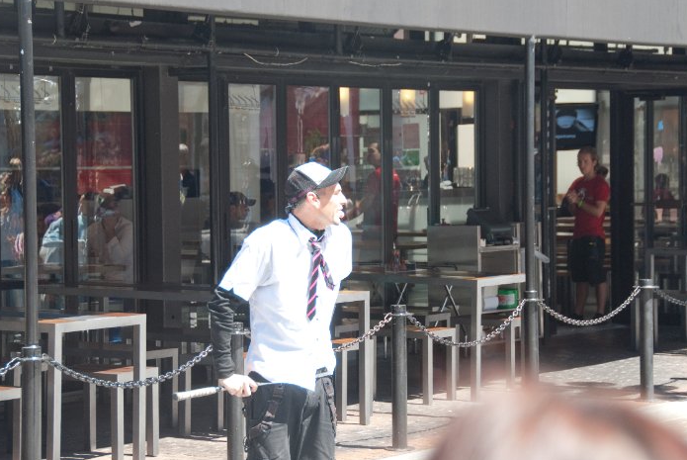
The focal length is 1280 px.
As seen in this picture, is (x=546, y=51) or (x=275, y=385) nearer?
(x=275, y=385)

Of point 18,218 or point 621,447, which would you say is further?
point 18,218

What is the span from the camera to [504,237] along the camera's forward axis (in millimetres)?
13060

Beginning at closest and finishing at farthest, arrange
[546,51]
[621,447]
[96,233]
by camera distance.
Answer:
[621,447] < [96,233] < [546,51]

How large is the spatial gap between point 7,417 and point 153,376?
1.13m

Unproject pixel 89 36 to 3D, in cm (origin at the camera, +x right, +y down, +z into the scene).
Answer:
(-193, -147, 972)

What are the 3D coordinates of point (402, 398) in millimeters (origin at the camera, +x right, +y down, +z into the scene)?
(408, 1155, 8785)

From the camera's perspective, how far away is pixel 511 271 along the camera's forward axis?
42.4 ft

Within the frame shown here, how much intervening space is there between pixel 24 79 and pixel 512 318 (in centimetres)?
516

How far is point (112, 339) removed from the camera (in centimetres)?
1149

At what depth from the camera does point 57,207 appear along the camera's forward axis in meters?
10.9

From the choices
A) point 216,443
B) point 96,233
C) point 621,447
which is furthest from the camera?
point 96,233

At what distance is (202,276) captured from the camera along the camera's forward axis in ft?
38.4

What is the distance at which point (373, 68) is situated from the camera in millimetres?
12513

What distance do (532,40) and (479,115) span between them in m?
4.11

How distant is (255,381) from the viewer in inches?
246

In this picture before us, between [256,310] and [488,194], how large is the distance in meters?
7.81

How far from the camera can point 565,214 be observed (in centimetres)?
1612

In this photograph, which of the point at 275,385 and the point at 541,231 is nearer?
the point at 275,385

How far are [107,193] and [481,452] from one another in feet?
33.5

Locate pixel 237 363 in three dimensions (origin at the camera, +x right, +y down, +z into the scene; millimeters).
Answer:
(-657, 829, 7943)

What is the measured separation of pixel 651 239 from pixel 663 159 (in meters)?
0.98

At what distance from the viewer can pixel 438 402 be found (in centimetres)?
1107
